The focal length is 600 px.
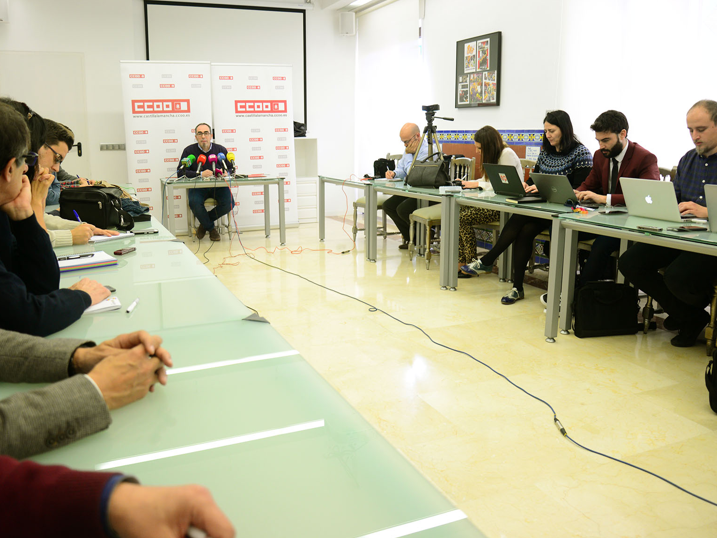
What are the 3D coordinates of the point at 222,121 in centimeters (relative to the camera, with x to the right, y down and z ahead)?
(-164, -178, 728)

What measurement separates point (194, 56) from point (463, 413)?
6.93 meters

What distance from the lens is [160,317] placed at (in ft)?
4.98

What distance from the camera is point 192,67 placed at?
7.09m

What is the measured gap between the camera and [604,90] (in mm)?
4631

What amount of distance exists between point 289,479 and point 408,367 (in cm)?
218

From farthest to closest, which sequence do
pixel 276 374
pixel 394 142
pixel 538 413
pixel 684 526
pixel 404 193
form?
pixel 394 142
pixel 404 193
pixel 538 413
pixel 684 526
pixel 276 374

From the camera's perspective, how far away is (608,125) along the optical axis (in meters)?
3.74

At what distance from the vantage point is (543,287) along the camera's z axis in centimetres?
459

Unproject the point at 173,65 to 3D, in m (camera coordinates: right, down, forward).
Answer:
(-2.15, -2.37, 7.04)

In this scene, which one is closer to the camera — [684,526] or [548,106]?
[684,526]

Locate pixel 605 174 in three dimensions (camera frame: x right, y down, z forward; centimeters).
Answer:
(160, -61, 389)

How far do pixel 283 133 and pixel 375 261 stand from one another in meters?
2.79

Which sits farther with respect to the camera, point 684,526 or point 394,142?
point 394,142

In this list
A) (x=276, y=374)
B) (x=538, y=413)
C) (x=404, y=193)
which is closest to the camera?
(x=276, y=374)

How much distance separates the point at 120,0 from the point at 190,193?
272cm

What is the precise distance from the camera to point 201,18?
7.89m

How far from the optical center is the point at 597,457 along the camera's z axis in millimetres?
2092

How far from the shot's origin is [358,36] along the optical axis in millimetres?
8774

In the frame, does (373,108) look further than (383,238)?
Yes

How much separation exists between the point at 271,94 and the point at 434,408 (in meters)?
5.78

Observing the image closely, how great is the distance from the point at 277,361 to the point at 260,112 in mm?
6620

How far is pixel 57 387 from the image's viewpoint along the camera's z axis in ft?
2.89
